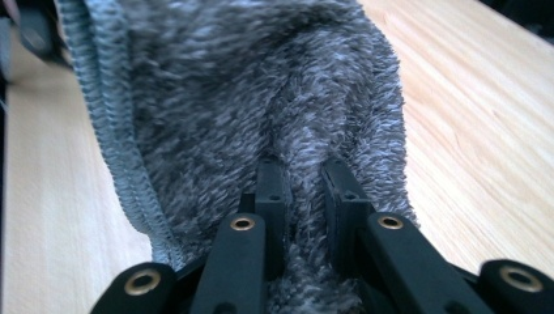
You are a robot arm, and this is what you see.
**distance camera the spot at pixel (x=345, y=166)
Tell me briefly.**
Roughly 0.09 meters.

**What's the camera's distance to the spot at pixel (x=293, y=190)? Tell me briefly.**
Approximately 0.09 meters.

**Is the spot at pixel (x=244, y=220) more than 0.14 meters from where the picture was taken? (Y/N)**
N.

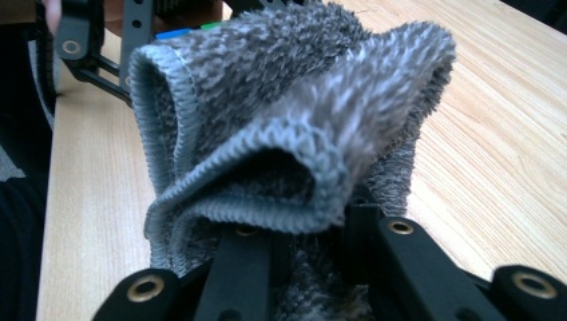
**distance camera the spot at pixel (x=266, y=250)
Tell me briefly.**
Roughly 0.06 meters.

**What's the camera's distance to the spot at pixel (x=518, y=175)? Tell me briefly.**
Approximately 0.23 meters.

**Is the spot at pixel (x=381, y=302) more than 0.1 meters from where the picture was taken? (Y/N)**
N.

